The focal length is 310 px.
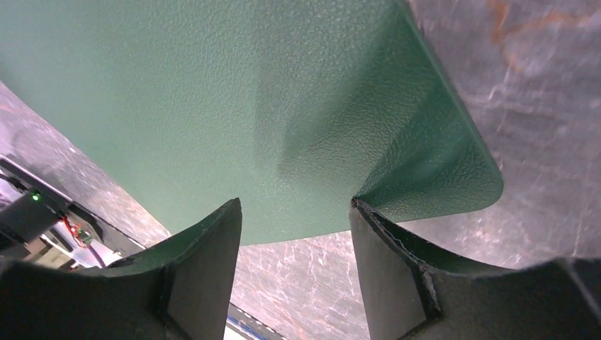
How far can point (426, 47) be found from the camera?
0.298ft

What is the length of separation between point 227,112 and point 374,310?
0.11 metres

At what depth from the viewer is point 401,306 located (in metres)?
0.07

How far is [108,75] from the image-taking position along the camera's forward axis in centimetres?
18.1

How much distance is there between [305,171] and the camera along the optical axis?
15.4cm

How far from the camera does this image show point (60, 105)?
0.794 feet

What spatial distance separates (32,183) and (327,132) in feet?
1.74

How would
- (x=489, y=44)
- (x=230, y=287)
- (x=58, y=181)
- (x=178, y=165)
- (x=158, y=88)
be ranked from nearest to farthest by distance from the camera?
(x=489, y=44) → (x=230, y=287) → (x=158, y=88) → (x=178, y=165) → (x=58, y=181)

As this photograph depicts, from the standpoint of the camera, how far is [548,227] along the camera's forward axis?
0.363 feet

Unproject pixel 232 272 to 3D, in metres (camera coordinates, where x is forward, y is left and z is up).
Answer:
(0.126, 0.027, -0.042)

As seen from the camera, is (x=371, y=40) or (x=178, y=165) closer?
(x=371, y=40)

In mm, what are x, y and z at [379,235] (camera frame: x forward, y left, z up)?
(96, -25, -20)

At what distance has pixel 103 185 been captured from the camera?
32.7cm

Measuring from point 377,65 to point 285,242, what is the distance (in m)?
0.15

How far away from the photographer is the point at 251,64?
0.13 metres

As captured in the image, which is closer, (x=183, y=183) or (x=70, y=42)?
(x=70, y=42)

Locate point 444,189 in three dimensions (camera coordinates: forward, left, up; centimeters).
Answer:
(12.1, -5.8, -0.7)

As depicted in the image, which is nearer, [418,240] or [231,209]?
[418,240]

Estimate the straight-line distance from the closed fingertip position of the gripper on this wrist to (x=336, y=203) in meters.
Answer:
0.02

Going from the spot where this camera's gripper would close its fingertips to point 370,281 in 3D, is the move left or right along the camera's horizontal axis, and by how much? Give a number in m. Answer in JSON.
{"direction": "right", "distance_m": 0.027}

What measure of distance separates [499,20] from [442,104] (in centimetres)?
2.8

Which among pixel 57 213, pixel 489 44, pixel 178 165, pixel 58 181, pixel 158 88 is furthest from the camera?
pixel 57 213

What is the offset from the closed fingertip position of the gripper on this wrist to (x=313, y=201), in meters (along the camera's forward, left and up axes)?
(0.017, -0.010, 0.000)

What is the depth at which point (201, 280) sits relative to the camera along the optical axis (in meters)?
0.09

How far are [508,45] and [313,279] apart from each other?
195 millimetres

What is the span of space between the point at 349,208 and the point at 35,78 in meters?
0.25

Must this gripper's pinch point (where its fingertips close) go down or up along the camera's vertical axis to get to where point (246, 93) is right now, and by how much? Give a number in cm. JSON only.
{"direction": "up", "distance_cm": 5.2}
